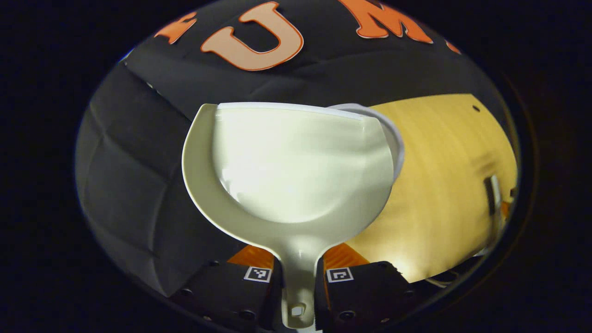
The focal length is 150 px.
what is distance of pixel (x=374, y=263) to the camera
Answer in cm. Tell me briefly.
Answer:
The distance between the lens and pixel (x=374, y=263) is 6cm.
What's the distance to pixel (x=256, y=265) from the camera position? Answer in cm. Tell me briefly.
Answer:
Along the camera's viewing axis, pixel (x=256, y=265) is 8cm out.
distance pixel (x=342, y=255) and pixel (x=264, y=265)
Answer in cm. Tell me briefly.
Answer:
Measured in 3D, the distance from pixel (x=342, y=255) to pixel (x=264, y=265) is 6cm.
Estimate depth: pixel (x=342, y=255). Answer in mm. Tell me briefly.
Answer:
Seen from the camera, pixel (x=342, y=255) lies at a depth of 85mm.
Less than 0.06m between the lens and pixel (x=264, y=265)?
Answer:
no
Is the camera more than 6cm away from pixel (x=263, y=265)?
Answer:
yes
